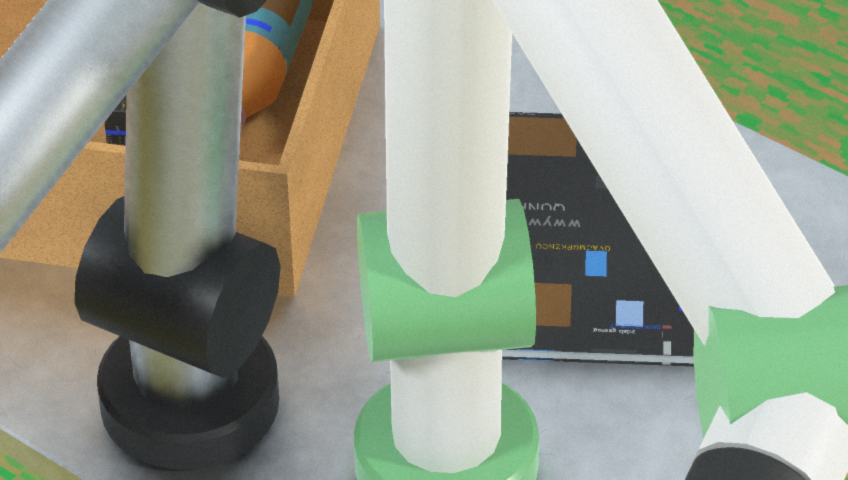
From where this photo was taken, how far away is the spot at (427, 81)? 5.3 feet.
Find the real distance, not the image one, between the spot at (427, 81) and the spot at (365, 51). 1.9 feet.
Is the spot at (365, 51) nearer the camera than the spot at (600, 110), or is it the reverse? The spot at (600, 110).
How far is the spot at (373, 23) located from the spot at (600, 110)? 2.6 feet.
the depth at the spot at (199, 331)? 6.0 feet.
